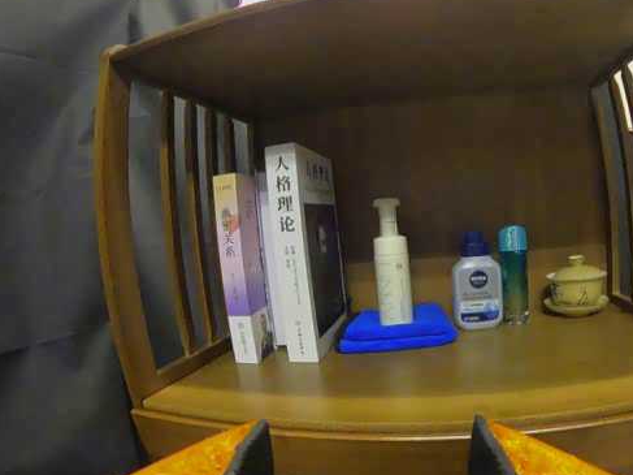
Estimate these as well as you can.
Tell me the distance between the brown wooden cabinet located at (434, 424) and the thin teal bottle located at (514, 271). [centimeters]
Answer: Approximately 28.2 centimeters.
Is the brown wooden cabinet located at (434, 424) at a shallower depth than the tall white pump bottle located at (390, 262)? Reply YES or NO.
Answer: YES.
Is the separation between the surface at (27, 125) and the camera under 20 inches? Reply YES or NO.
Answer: NO.
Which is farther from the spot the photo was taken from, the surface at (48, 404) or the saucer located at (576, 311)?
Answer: The surface at (48, 404).
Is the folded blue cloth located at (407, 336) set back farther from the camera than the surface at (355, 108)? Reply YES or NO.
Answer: NO.
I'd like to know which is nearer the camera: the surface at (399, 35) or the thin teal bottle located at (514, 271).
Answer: The surface at (399, 35).
